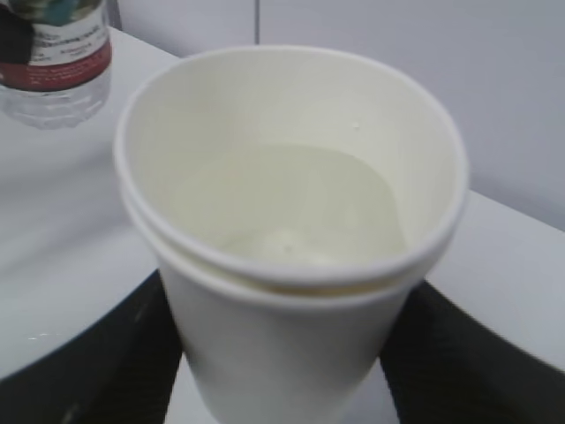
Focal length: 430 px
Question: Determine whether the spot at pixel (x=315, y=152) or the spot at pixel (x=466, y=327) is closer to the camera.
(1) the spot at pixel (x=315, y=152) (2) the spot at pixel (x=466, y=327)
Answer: 2

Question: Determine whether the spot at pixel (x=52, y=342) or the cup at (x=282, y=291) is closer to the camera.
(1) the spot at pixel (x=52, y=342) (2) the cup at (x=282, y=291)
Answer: 2

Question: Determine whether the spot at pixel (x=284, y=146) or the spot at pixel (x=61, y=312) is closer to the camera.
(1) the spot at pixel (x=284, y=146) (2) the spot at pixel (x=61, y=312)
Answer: 1

